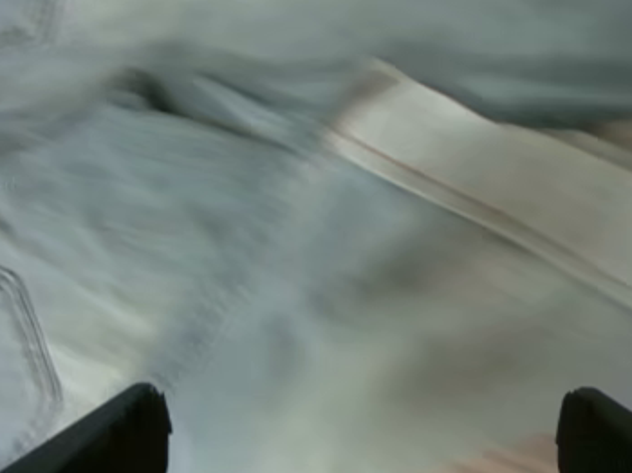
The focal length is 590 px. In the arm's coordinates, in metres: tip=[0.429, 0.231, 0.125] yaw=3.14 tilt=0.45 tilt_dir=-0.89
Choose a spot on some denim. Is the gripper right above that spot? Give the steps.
Denim: at (100, 215)
Spot straight below the gripper: (466, 267)
Error right in the image ≈ -0.170 m
Error up in the image ≈ 0.014 m
Image right, in the arm's axes = (cos(yaw), sin(yaw)) = (cos(3.14), sin(3.14)) = (-1.000, 0.002)
Image up, in the arm's axes = (-sin(yaw), cos(yaw)) = (-0.002, -1.000)
Move = error right × image right + error up × image up = -0.170 × (-1.000, 0.002) + 0.014 × (-0.002, -1.000) = (0.170, -0.014) m
New position = tip + move = (0.429, 0.231) + (0.170, -0.014) = (0.599, 0.217) m
Length of the move = √(0.170² + (-0.014)²) = 0.171 m
Lined up (within 0.02 m)? 0.171 ≥ 0.02, so no
